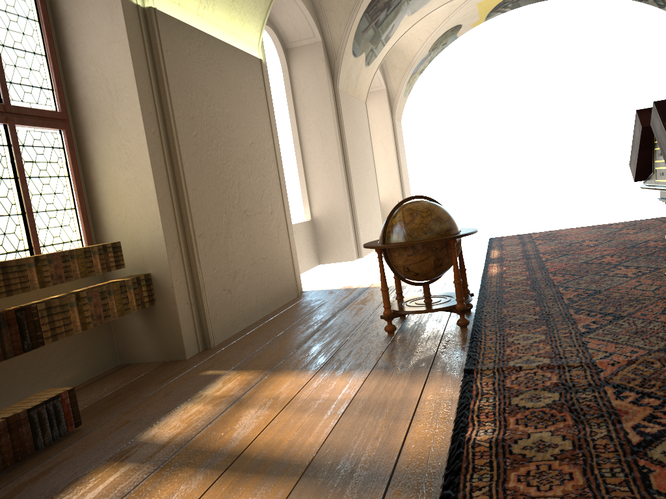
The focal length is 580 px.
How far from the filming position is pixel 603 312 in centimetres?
573

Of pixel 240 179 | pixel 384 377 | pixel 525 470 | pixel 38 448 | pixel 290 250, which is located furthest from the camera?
pixel 290 250

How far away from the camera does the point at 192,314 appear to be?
22.2ft

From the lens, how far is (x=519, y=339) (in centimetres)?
524

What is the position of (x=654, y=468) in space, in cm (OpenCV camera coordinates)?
(155, 100, 278)

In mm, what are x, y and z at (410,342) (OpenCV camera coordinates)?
(775, 823, 5801)

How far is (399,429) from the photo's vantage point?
12.3 feet

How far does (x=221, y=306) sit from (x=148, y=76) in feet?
9.28

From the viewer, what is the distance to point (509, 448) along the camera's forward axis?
3179 millimetres

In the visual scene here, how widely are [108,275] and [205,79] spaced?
2840 millimetres

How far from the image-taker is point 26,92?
589 cm

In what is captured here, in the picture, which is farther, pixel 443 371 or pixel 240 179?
pixel 240 179

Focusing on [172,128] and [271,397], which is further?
[172,128]

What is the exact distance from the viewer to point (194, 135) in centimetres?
709

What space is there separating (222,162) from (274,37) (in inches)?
265

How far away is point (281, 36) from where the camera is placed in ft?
44.2

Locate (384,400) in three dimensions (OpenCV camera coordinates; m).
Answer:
(0.39, 1.04, 4.30)

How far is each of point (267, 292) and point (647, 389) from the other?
580cm

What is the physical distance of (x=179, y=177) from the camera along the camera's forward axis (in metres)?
6.70

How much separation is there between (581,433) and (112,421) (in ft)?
11.8

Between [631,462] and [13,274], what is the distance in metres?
4.58

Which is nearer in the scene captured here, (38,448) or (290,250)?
(38,448)

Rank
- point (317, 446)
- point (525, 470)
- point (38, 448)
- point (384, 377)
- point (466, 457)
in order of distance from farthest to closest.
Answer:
1. point (384, 377)
2. point (38, 448)
3. point (317, 446)
4. point (466, 457)
5. point (525, 470)
